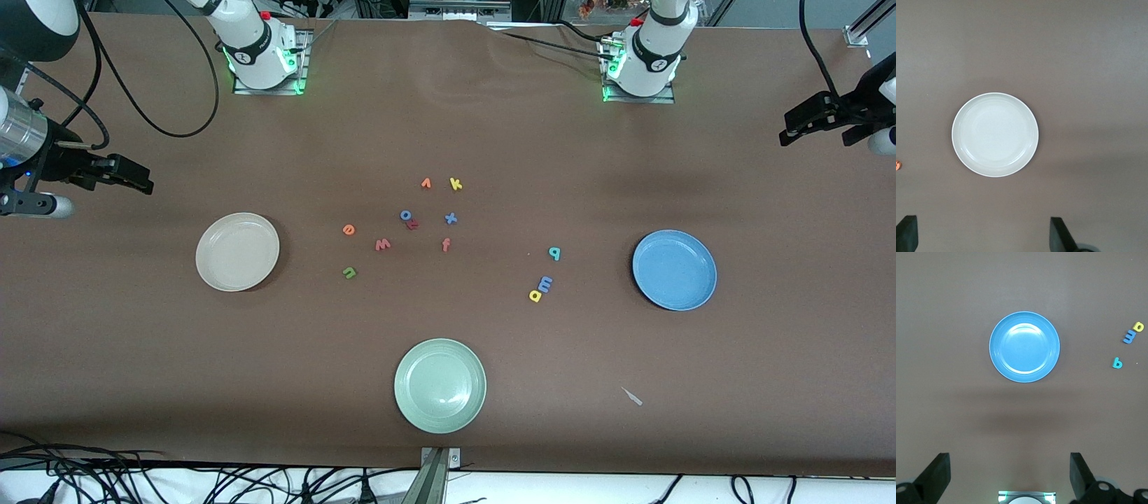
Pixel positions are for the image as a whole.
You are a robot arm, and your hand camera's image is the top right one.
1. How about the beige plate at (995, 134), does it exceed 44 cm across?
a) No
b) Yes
a) No
